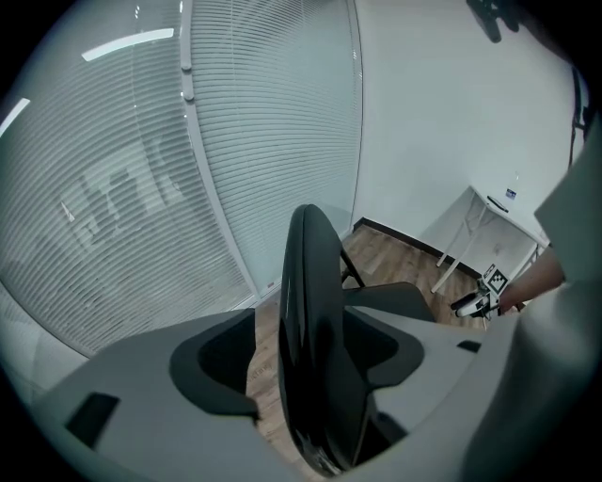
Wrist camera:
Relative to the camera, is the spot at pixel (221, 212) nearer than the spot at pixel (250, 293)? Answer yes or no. yes
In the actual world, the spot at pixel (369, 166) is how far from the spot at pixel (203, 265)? 155.3 cm
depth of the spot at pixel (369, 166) 123.3 cm
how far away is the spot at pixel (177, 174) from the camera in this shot 35.5 cm
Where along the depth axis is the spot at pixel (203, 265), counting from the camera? 55.8 cm
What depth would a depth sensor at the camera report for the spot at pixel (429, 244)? 115.5 cm
